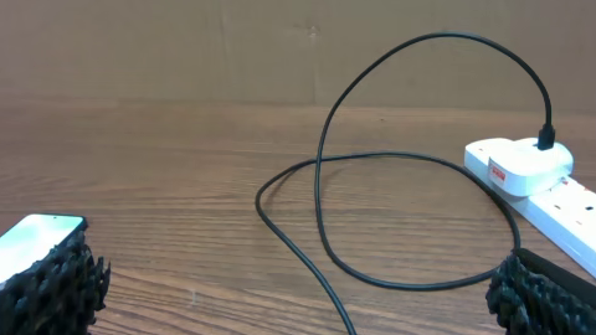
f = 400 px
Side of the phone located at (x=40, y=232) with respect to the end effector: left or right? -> left
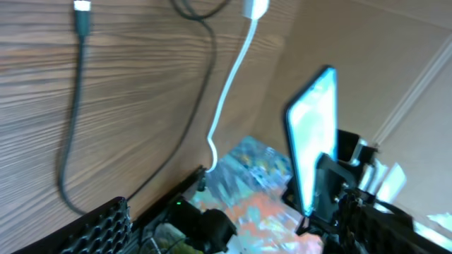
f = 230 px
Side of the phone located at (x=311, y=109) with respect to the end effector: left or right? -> right
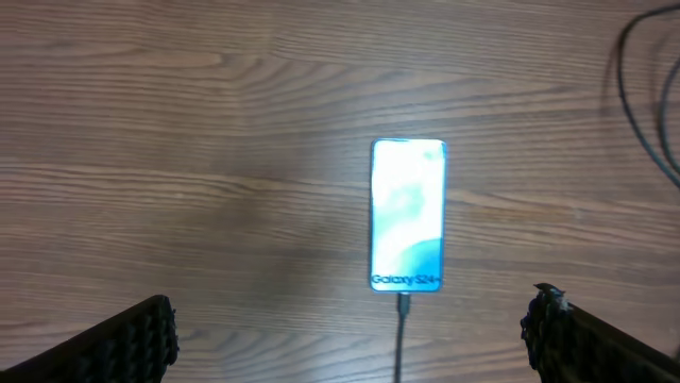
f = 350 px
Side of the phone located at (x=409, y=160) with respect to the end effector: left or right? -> right
